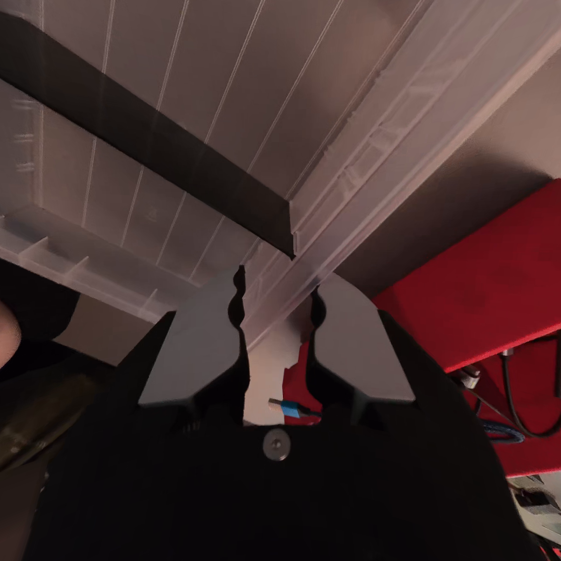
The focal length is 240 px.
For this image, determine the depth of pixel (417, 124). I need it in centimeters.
I'd say 9.2 cm.
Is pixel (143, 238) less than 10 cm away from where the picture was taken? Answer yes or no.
No
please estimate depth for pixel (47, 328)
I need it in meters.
I'd estimate 0.288 m.
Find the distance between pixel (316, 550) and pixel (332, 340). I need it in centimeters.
About 5.0 cm apart.
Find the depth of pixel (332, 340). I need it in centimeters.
The camera is 8.0 cm from pixel (332, 340).
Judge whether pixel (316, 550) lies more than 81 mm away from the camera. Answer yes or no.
No
